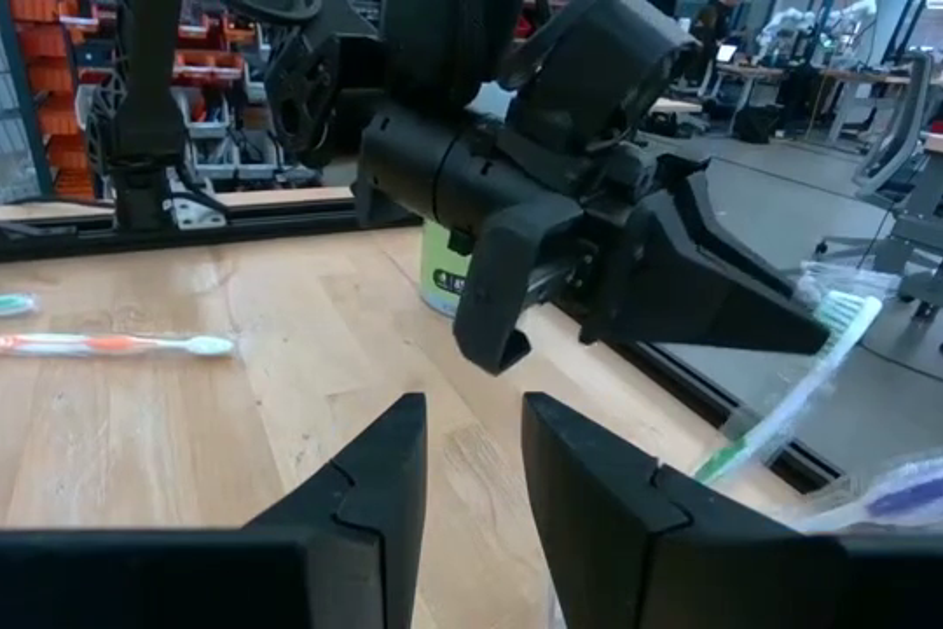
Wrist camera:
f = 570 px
Compared with the jaws, the blue-bristled toothbrush near (847, 311) is off to the right.
The approach depth from the fingertips to the blue-bristled toothbrush near (847, 311) is about 8.8 cm.
